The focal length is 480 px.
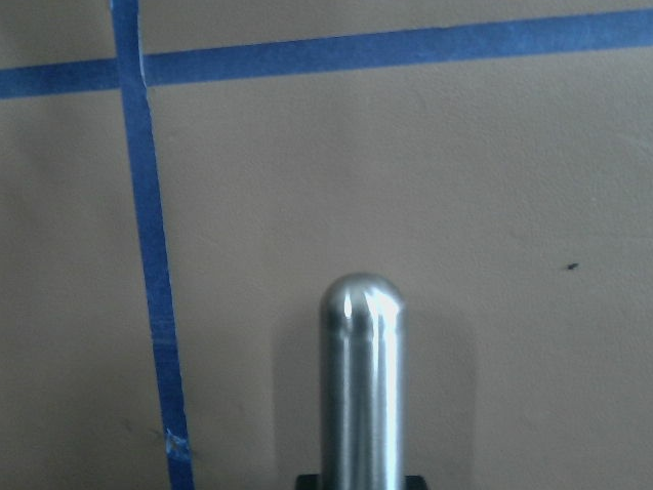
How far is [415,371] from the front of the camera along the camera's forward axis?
0.161 m

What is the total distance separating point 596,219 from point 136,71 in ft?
0.499

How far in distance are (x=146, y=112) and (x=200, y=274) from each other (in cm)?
5.7

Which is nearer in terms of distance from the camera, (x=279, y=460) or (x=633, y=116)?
(x=633, y=116)

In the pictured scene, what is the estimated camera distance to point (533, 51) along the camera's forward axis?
13.8 cm

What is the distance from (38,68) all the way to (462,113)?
0.141m

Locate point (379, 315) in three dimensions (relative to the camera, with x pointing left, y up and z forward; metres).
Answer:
(-0.018, -0.023, 0.157)

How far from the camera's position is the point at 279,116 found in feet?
0.499

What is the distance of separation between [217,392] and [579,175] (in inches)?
5.53

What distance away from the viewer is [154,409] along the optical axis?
17.9 cm

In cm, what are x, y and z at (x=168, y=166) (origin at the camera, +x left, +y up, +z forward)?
(5.3, 2.6, 16.1)

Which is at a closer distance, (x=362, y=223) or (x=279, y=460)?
(x=362, y=223)

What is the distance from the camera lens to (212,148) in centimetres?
15.7

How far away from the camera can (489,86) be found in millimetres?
141

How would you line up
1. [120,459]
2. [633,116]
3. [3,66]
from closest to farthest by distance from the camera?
[633,116] → [3,66] → [120,459]

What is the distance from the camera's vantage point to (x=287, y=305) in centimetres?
16.3

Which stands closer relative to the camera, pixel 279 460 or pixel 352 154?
pixel 352 154

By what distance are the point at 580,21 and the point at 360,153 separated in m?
0.072

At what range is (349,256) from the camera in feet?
0.515

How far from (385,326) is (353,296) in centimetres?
1.5

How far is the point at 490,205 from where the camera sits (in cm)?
14.7

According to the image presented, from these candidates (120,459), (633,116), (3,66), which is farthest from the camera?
(120,459)

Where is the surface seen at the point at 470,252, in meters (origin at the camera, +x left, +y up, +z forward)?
(-0.045, -0.002, 0.151)
